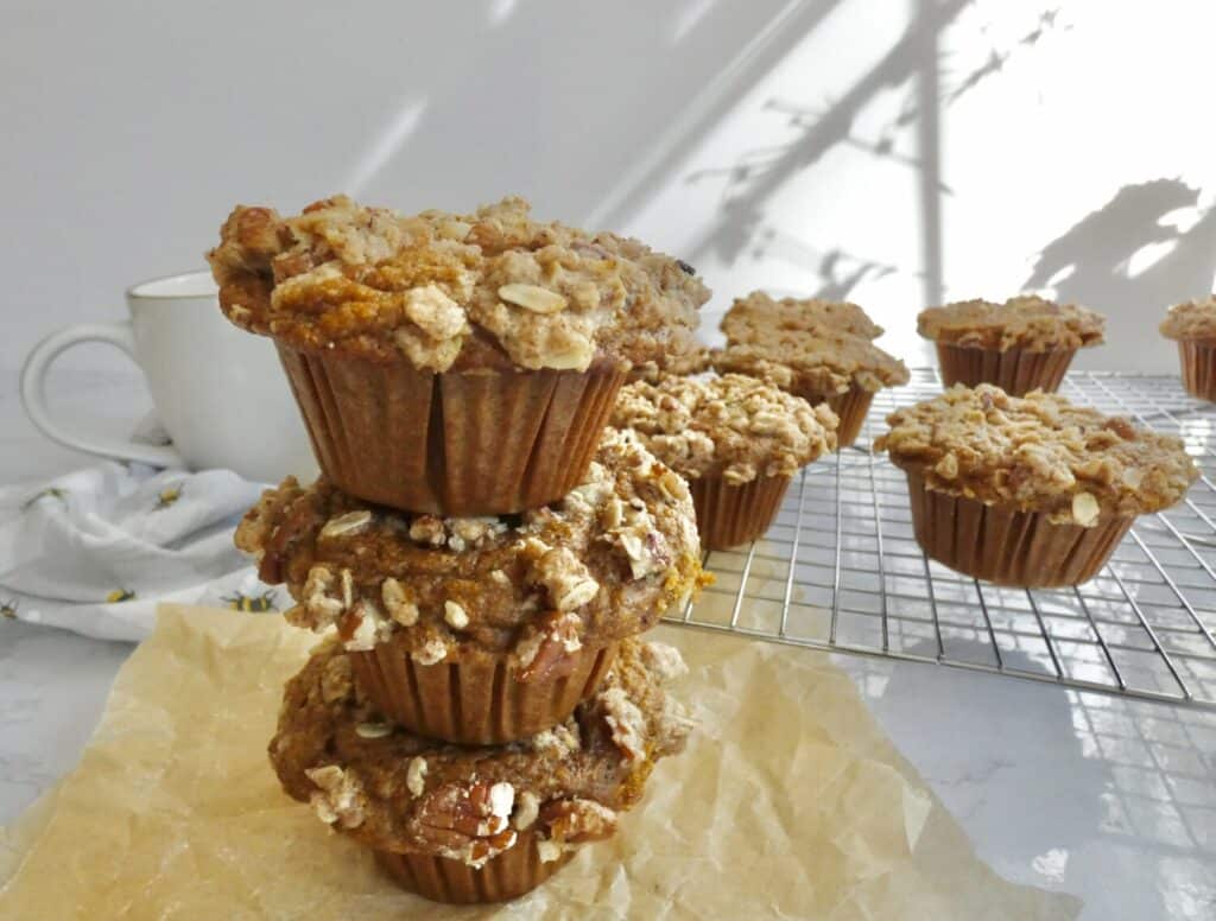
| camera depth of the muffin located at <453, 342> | 20 centimeters |
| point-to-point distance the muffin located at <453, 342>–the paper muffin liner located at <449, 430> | 2 centimeters |
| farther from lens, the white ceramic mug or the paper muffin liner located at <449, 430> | The white ceramic mug |
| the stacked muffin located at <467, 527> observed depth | 24 centimeters |
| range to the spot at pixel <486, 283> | 21 centimeters |
